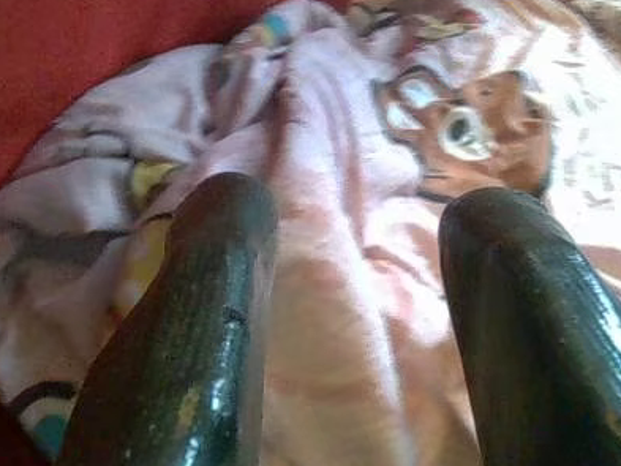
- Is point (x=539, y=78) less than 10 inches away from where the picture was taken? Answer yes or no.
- No.
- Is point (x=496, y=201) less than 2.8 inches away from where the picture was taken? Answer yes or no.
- No.
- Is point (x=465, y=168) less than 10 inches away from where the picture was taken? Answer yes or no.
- No.
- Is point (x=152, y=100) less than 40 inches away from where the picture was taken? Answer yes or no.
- Yes.
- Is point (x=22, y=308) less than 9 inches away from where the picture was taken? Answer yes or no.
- No.
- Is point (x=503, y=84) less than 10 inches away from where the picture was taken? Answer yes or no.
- No.
